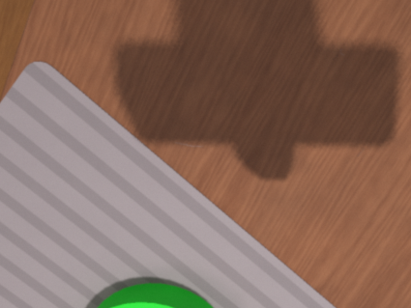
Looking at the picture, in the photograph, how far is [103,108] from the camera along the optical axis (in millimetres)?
250

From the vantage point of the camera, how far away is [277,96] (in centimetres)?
22.8

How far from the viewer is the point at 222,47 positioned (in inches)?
8.98

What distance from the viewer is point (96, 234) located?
10.56 inches

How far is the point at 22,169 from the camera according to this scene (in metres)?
0.267

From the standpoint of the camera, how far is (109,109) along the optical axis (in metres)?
0.249

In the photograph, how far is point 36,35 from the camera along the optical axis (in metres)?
0.247

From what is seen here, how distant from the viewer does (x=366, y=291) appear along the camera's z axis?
244mm

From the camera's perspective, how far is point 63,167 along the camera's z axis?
0.859 feet
